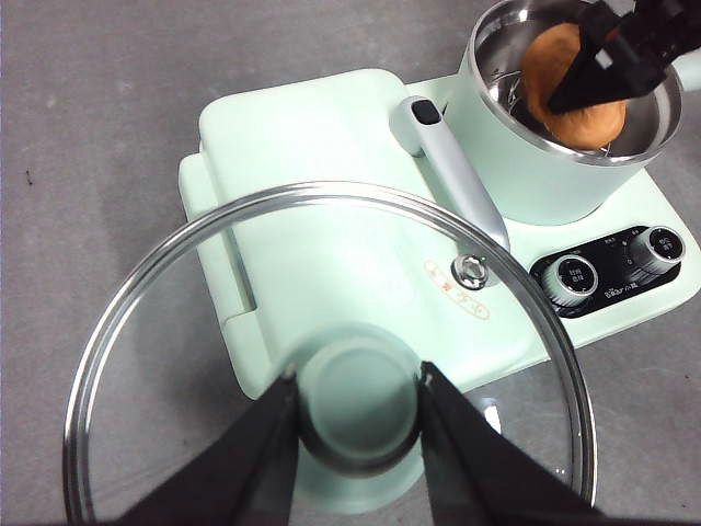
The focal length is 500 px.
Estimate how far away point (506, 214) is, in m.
0.387
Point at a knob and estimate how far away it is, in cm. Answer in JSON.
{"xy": [571, 278], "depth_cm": 35.2}
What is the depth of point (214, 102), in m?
0.368
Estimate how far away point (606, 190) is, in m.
0.356
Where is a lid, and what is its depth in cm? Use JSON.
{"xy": [340, 287], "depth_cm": 31.3}
